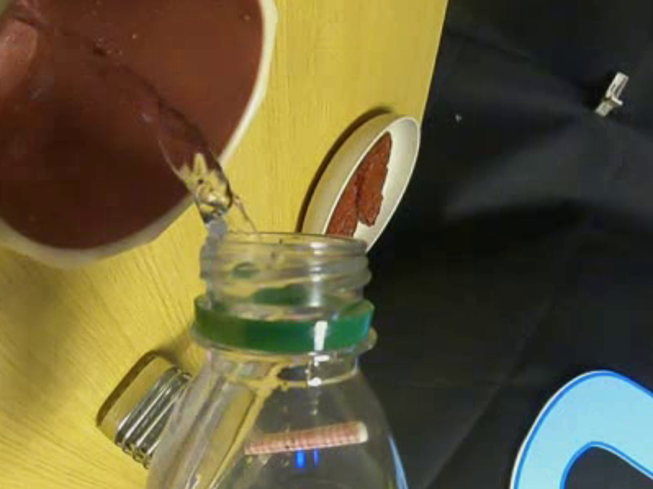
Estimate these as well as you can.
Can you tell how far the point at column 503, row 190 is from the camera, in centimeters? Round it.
Approx. 85 centimeters
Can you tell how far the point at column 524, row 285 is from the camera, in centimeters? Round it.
Approx. 73 centimeters
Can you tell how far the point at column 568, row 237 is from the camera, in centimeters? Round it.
Approx. 79 centimeters
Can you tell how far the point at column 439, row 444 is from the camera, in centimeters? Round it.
Approx. 59 centimeters
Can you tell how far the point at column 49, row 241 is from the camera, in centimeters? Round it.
Approx. 9 centimeters
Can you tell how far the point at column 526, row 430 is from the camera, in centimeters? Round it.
Approx. 60 centimeters
